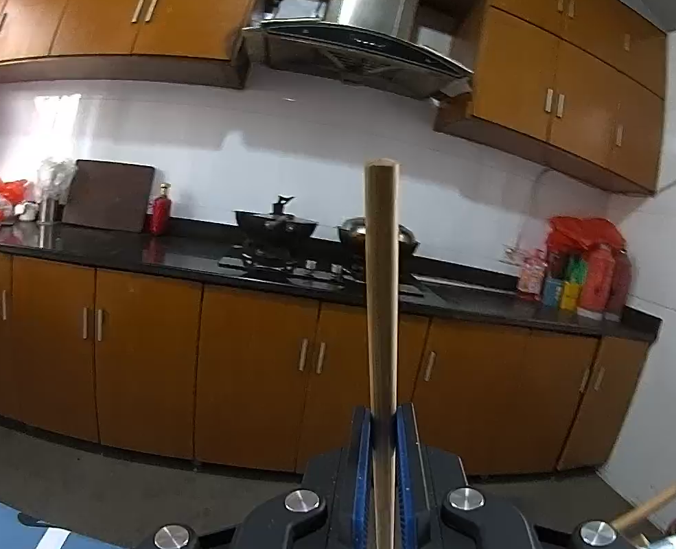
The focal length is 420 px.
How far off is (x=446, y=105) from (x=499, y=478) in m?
1.664

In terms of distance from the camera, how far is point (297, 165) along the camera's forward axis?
1.785 metres

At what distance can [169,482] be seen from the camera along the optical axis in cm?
127.9

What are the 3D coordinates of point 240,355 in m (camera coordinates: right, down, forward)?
(-0.315, 0.254, 1.316)

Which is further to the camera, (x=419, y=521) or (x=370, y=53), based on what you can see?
(x=370, y=53)

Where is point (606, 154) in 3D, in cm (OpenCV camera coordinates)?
(118.7, -57.5, 158.4)

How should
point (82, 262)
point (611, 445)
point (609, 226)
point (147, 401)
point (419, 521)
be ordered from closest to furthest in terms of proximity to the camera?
point (419, 521)
point (82, 262)
point (147, 401)
point (611, 445)
point (609, 226)

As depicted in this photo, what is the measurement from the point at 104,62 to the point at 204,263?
0.954 m

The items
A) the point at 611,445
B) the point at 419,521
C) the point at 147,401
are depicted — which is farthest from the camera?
the point at 611,445

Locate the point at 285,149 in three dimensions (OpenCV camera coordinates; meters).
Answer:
(-0.234, -0.540, 1.769)

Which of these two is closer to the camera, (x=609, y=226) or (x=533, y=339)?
(x=533, y=339)

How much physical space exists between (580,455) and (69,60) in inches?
110.30

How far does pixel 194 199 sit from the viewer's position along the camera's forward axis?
5.734ft

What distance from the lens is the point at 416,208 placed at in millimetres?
1884

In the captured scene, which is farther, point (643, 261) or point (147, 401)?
point (643, 261)

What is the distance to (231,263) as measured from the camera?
1.425 meters

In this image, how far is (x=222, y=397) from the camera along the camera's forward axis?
4.371 ft

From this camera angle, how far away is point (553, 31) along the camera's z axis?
145.5cm

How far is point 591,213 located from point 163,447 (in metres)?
2.320

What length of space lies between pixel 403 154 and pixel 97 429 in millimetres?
1684

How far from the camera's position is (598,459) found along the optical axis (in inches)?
64.33

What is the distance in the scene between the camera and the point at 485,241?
6.393 ft

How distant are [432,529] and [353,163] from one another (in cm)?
182.9
